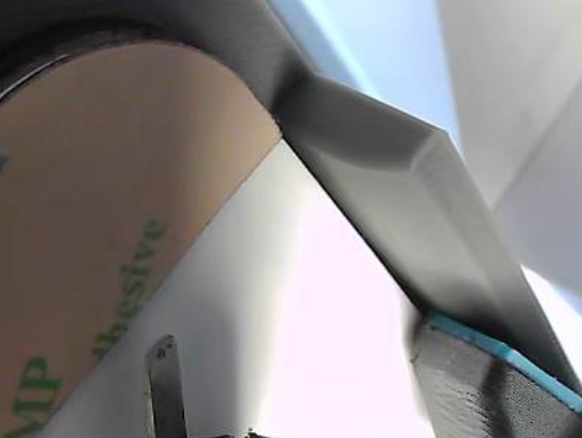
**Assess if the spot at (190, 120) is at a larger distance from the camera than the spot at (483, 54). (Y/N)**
N.

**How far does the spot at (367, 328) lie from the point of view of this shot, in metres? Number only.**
0.144

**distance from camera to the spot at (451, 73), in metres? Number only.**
0.299

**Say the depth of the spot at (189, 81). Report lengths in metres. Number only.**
0.104

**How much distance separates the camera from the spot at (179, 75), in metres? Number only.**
0.103

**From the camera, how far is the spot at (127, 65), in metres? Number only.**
0.098

